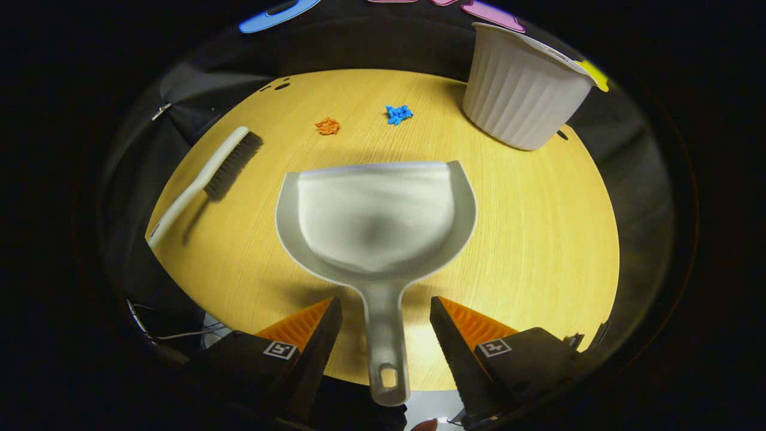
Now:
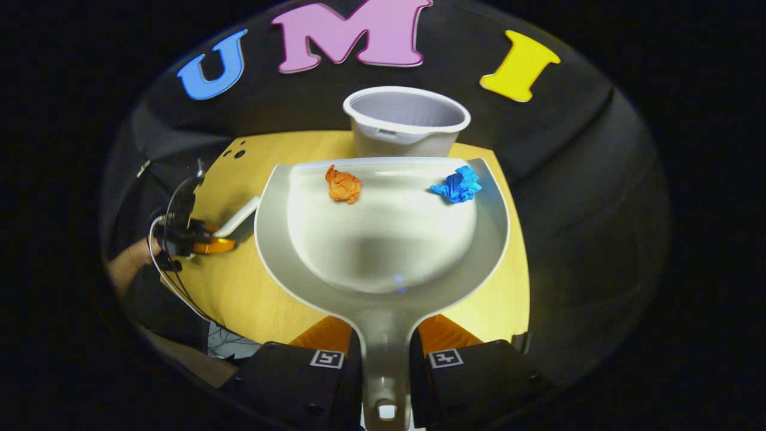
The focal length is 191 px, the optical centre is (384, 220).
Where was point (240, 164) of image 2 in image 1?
[280, 95]
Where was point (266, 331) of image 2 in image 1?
hidden
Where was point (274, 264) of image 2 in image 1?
moved
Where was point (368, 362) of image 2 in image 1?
on the gripper
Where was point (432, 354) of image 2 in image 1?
on the gripper
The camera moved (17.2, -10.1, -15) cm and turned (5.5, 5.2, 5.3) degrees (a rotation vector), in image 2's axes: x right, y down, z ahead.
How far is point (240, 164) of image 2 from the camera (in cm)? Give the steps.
Match in image 1: (280, 95)
Lens distortion: too large to triangulate
Depth ≈ 52.5 cm
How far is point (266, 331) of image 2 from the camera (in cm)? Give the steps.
Match in image 1: hidden, so can't triangulate
Depth ≈ 28.8 cm
